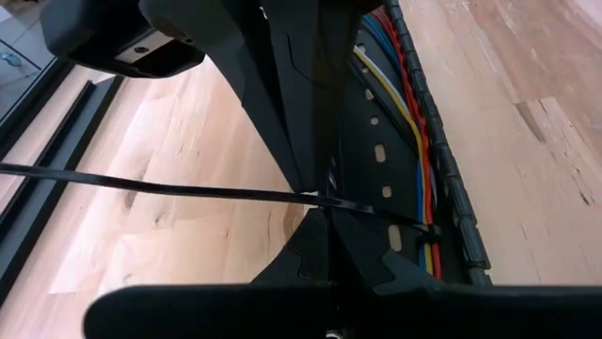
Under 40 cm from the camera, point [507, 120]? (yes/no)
Yes.
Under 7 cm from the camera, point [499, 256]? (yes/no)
No.
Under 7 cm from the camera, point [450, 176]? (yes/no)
No.
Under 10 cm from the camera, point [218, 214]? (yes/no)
No.
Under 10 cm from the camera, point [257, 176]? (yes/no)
No.
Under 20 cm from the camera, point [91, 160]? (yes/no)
No.
